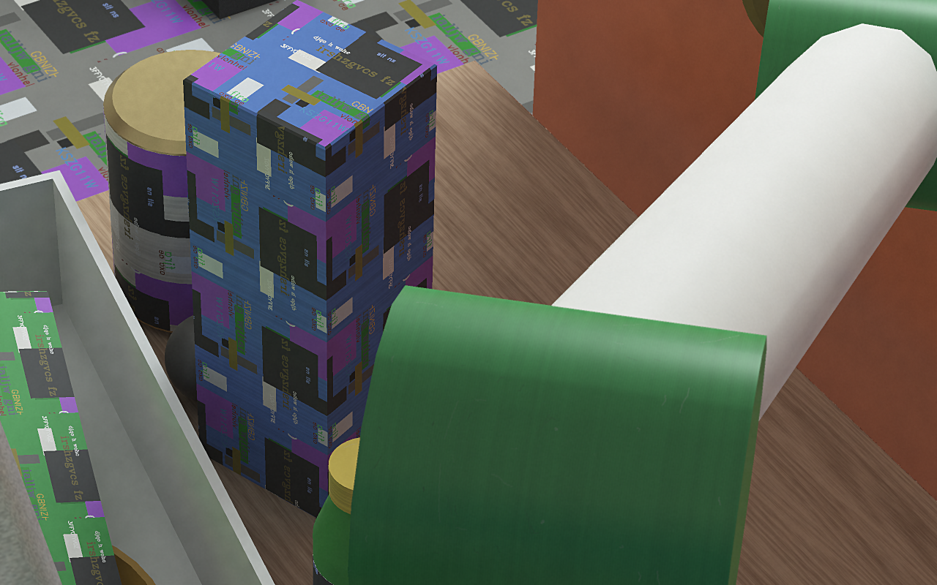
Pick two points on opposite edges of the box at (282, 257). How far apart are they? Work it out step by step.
Actual size ≈ 9.9 cm
Edge pixels: (191, 256), (432, 261)
Size in pixels = √((432 − 191)² + (261 − 256)²) = 241 px
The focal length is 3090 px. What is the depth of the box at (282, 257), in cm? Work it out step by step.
Distance = focal length × actual size / size in pixels = 3090 × 9.9 / 241 = 126.9 cm
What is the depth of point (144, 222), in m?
1.34
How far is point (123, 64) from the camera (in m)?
3.05
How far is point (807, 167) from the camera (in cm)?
70.6
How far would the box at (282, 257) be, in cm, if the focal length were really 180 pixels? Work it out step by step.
Distance = focal length × actual size / size in pixels = 180 × 9.9 / 241 = 7.4 cm
